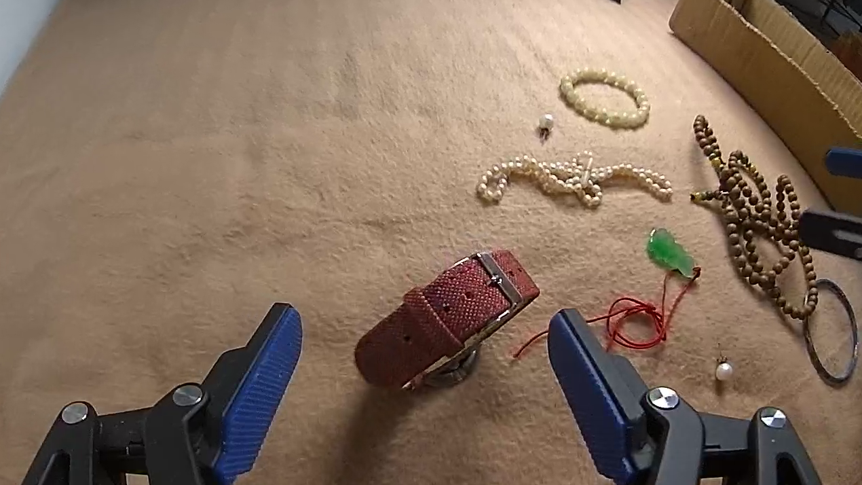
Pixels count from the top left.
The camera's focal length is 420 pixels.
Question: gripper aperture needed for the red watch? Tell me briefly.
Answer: My estimate is 2.3 centimetres.

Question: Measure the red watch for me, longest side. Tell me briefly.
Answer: My estimate is 5.6 centimetres.

